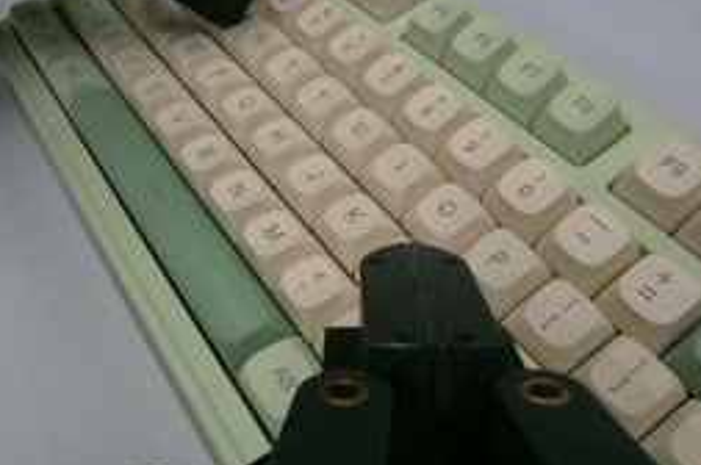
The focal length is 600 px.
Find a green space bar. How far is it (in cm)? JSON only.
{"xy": [234, 308], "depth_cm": 14.5}
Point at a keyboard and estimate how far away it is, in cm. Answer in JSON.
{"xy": [347, 125], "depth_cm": 17.0}
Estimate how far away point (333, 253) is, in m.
0.152
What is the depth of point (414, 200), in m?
0.156
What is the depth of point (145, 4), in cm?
22.0
